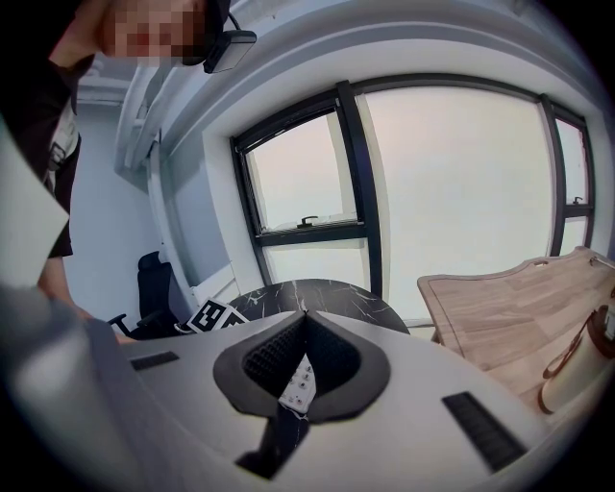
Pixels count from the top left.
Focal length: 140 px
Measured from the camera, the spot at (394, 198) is 77.6 cm away.
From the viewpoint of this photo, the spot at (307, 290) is 64.4 cm away.
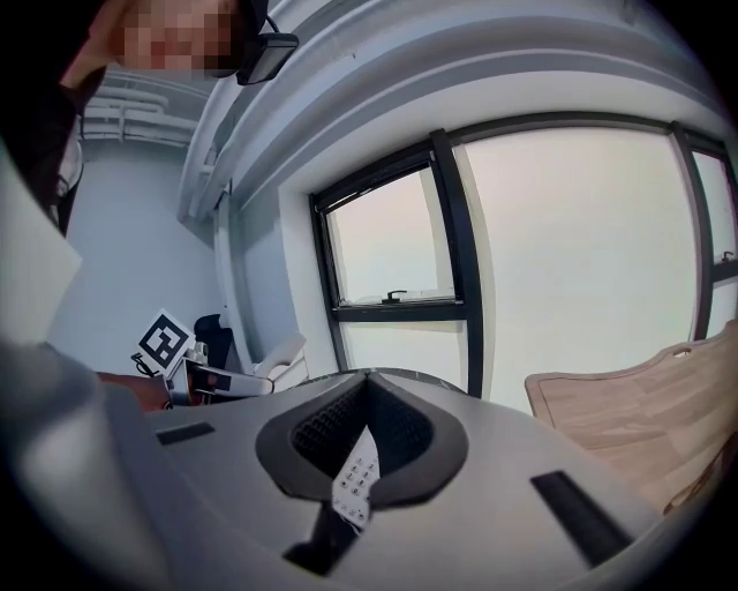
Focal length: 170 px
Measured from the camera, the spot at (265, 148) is 78.7 cm away.
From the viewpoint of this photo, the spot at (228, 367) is 119.2 cm away.
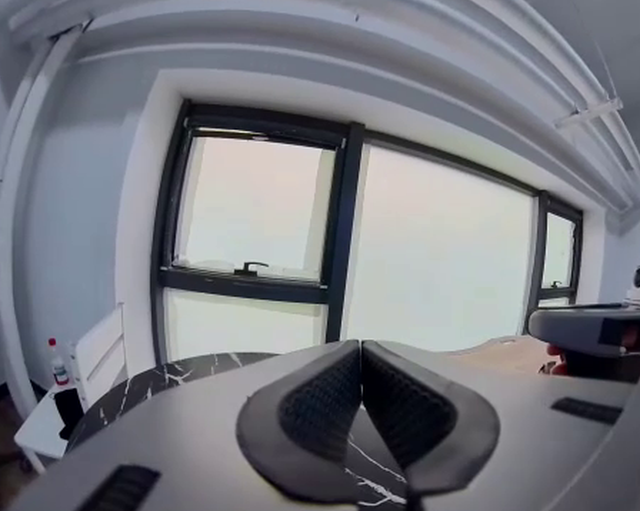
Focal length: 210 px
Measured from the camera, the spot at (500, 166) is 100.0 cm away.
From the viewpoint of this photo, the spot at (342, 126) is 99.2 cm away.
